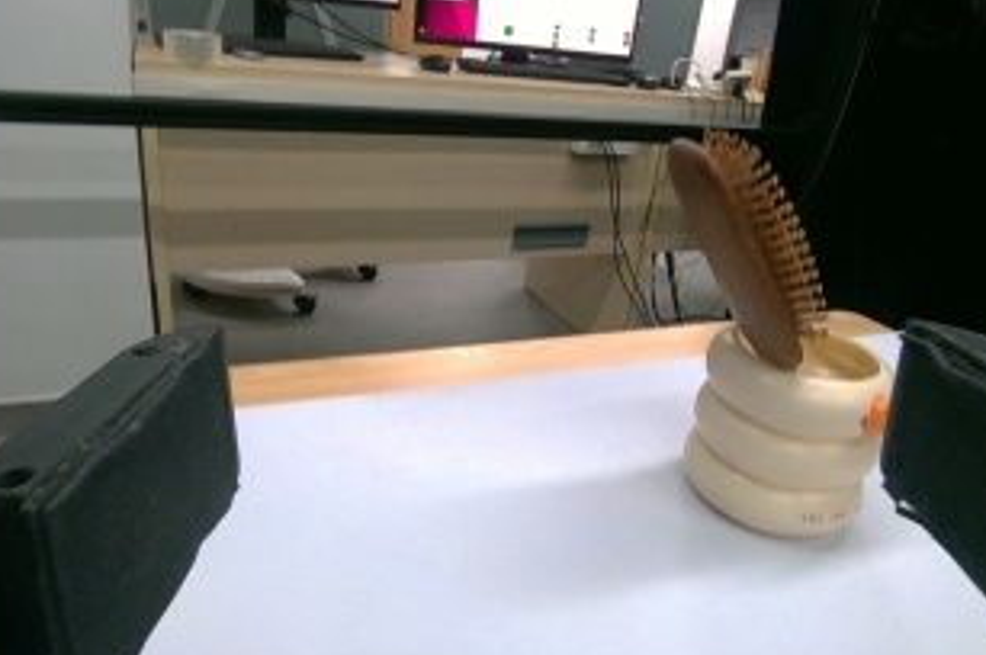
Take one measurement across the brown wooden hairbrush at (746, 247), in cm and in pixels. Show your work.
Real size ≈ 4.4 cm
Opposite edges: (712, 264), (796, 225)
Size in pixels = √((796 − 712)² + (264 − 225)²) = 93 px
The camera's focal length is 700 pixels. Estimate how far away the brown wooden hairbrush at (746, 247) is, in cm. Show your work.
Depth = focal length × real size ÷ size in pixels = 700 × 4.4 ÷ 93 = 33.1 cm
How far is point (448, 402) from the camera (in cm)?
49.1
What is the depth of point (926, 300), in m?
1.522
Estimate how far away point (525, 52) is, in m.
1.864
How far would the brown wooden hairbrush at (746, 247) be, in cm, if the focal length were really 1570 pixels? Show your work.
Depth = focal length × real size ÷ size in pixels = 1570 × 4.4 ÷ 93 = 74.3 cm
